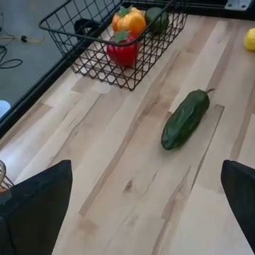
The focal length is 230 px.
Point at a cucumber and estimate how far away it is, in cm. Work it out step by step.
Pixel: (186, 118)
Edge pixels: (176, 109), (197, 125)
Apparent size = √((197 - 176)² + (125 - 109)²) = 26 px
Physical size ≈ 4.4 cm
Distance from the camera = focal length × physical size / apparent size = 230 × 4.4 / 26 = 38.9 cm
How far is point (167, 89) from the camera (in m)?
0.447
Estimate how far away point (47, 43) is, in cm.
240.2
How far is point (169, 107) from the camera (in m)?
0.419
